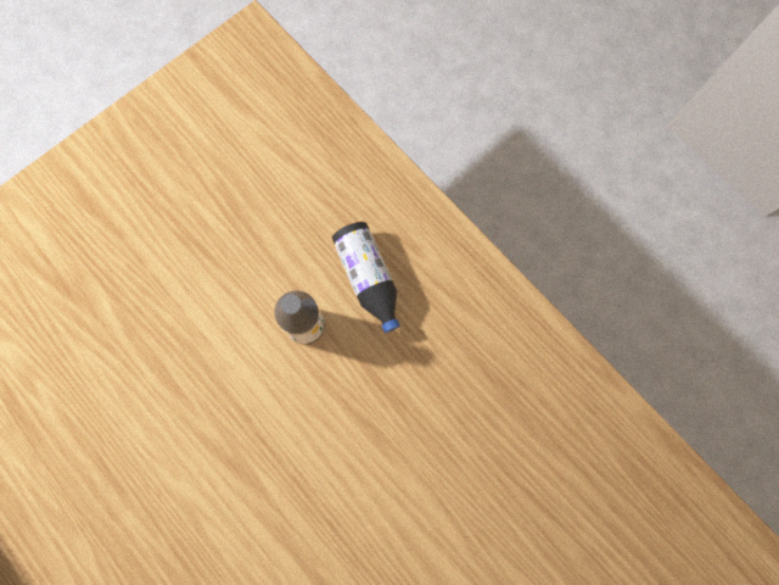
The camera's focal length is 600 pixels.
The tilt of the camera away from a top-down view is 13 degrees.
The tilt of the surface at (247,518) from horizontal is 0 degrees.
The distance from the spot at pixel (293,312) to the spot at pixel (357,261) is 7 inches.
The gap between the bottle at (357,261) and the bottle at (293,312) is 3 inches.
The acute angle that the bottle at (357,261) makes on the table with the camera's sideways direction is 67 degrees.
